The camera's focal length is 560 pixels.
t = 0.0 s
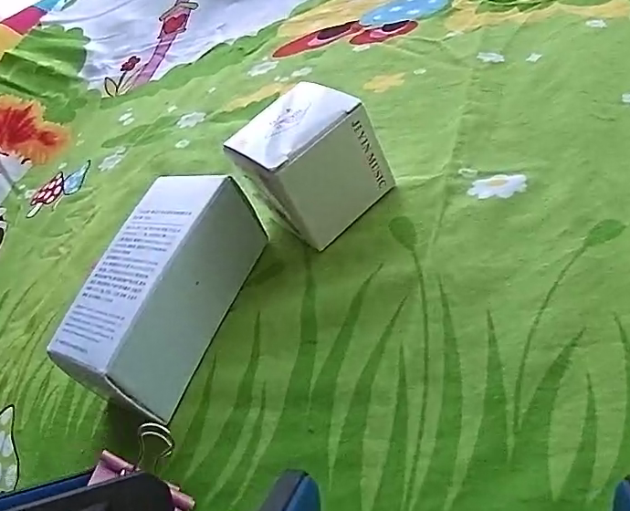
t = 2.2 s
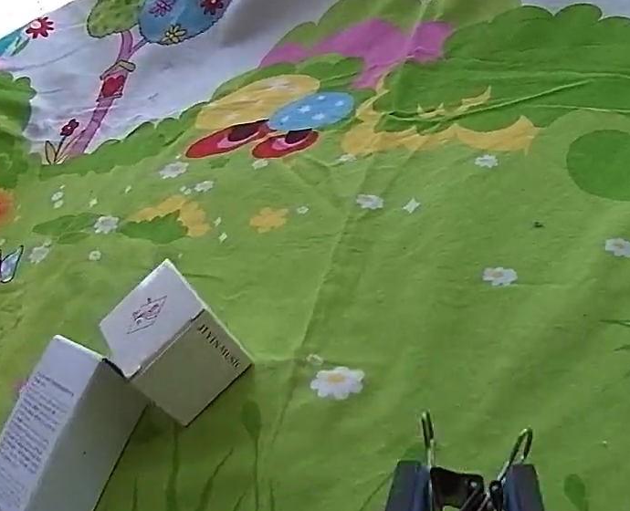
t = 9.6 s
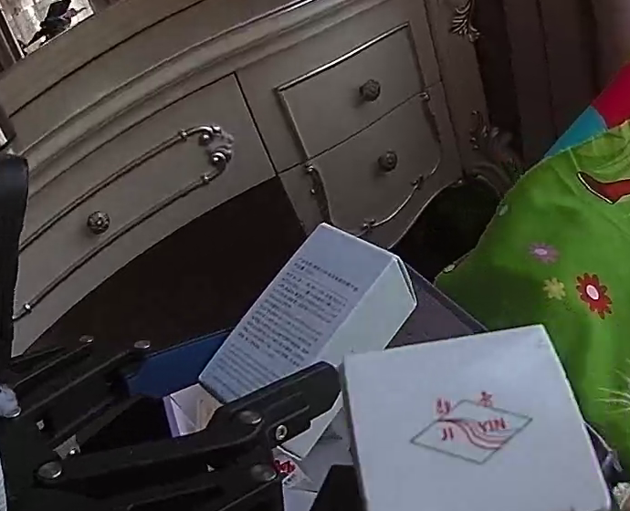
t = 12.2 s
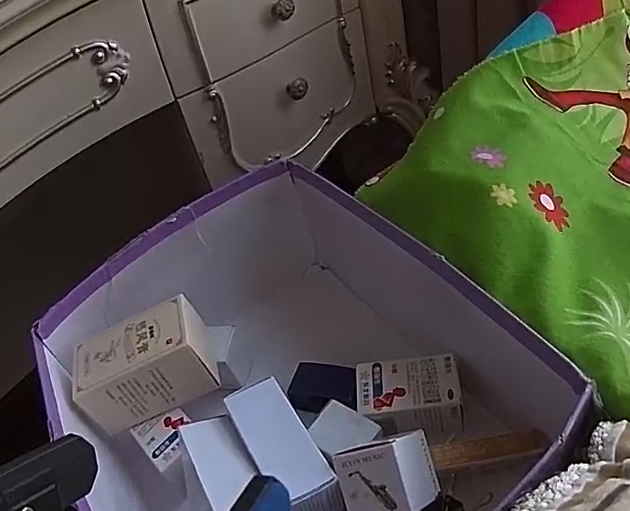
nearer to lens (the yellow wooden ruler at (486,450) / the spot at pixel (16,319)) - The yellow wooden ruler at (486,450).
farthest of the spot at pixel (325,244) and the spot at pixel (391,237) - The spot at pixel (325,244).
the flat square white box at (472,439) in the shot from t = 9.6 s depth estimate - 0.087 meters.
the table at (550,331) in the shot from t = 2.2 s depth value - 0.189 meters.
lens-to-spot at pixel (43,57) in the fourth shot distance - 0.516 meters.
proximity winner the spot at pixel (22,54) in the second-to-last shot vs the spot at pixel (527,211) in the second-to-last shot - The spot at pixel (527,211) in the second-to-last shot.
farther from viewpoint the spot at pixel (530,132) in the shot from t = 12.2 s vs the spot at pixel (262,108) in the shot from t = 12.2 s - The spot at pixel (262,108) in the shot from t = 12.2 s.
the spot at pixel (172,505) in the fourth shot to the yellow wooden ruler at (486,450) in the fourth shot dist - 0.222 meters.
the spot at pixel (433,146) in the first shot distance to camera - 0.222 meters.
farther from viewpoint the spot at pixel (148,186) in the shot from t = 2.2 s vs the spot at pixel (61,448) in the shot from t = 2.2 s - The spot at pixel (148,186) in the shot from t = 2.2 s.
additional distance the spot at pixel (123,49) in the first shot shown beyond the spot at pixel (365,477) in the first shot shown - 0.327 meters.
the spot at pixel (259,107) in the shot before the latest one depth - 0.668 meters.
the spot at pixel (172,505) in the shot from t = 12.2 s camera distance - 0.363 meters.
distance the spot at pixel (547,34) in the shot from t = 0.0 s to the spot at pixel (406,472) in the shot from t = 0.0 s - 0.220 meters.
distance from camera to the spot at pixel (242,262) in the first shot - 0.213 meters.
